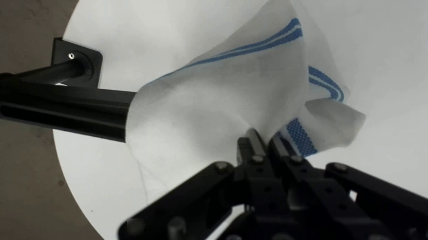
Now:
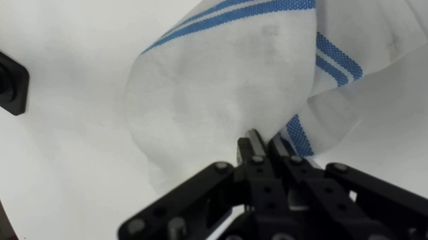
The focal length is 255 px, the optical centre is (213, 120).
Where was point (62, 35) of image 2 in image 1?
[132, 20]
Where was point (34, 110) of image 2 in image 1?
[104, 85]
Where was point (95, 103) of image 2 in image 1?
[159, 64]
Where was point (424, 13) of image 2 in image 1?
out of view
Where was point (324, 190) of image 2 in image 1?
on the gripper
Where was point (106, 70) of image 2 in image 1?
[167, 37]
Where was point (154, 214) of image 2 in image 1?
on the gripper
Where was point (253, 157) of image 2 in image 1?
on the gripper
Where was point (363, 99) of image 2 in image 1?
[324, 16]
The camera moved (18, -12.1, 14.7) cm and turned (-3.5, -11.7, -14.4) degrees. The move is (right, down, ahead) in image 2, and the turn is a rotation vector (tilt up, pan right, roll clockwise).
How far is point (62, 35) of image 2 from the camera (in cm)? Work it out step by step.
Same point in image 1: (132, 20)
Lens distortion: small
Without the rotation = (132, 20) rotated by (3.5, 11.7, 14.4) degrees = (213, -5)
Shift in x = 213 - 62 = 151 px
Pixels from centre = 213 - 213 = 0 px
Depth = (focal length · move right - pixels from centre · move ahead) / shift = (255 · 18 - 0 · 14.7) / 151 = (4590 - 0) / 151 = 4590 / 151 = 30.4 cm
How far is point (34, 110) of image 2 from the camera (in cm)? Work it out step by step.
Same point in image 1: (104, 85)
Lens distortion: small
Without the rotation = (104, 85) rotated by (3.5, 11.7, 14.4) degrees = (173, 53)
Shift in x = 173 - 34 = 139 px
Pixels from centre = 173 - 213 = -40 px
Depth = (focal length · move right - pixels from centre · move ahead) / shift = (255 · 18 - (-40) · 14.7) / 139 = (4590 - (-588)) / 139 = 5178 / 139 = 37.3 cm
